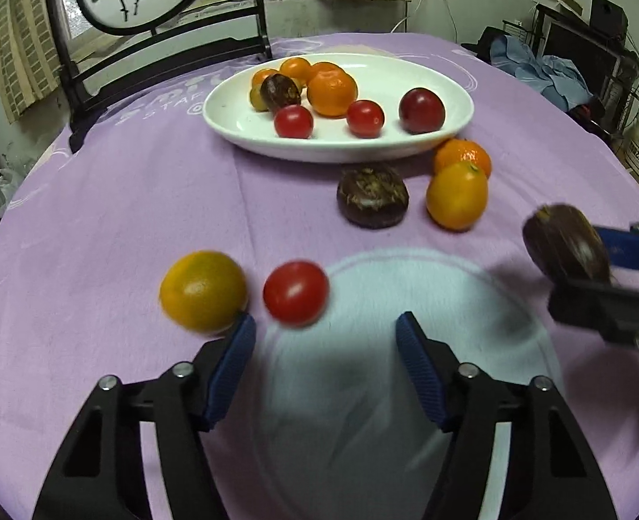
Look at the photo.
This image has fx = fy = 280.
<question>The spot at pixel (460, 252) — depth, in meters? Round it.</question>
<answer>0.14 m</answer>
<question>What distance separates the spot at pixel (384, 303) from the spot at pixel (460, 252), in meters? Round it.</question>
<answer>0.06 m</answer>
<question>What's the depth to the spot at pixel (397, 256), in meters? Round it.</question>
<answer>0.15 m</answer>
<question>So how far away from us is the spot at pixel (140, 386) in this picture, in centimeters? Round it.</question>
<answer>7 cm</answer>
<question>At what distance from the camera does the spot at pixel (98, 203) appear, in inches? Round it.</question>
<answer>7 in</answer>
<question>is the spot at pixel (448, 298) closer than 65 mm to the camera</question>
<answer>no</answer>
